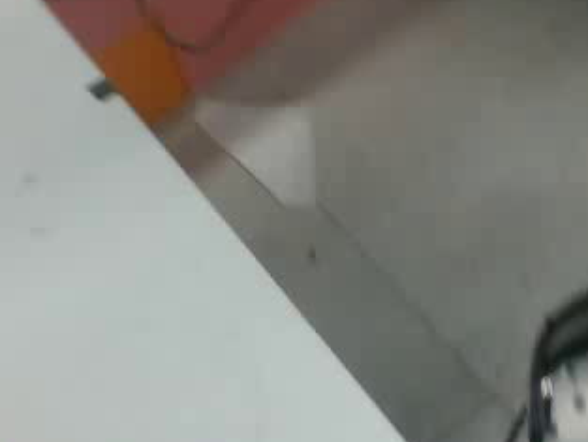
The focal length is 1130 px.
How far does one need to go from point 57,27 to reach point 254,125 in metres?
0.675

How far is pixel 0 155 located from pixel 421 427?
0.630 m

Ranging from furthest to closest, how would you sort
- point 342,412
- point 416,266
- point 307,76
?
point 307,76
point 416,266
point 342,412

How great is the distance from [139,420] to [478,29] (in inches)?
37.99

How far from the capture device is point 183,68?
1424 millimetres

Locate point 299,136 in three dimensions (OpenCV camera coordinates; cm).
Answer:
(0.7, -10.3, 139.9)

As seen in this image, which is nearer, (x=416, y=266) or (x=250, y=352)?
(x=250, y=352)

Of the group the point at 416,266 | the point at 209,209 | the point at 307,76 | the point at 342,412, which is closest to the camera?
the point at 342,412

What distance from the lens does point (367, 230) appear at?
131.3 cm

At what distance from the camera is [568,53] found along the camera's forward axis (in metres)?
1.394

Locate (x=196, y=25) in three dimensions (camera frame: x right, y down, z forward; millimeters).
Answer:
(-119, -237, 1391)

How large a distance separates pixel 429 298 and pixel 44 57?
0.628 m

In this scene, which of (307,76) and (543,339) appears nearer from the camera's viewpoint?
(543,339)

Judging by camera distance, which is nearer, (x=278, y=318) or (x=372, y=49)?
(x=278, y=318)

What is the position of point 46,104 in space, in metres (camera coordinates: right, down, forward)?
(-0.159, -0.075, 0.723)

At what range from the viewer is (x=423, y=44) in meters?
1.439

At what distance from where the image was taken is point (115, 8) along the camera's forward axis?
1293 millimetres

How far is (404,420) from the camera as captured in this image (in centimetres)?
119.7

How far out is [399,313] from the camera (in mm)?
1254

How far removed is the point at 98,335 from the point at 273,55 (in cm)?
89.9

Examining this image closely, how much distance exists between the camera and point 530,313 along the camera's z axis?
122.5cm

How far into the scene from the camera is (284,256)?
1.319 meters

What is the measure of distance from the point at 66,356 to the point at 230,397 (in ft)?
0.329
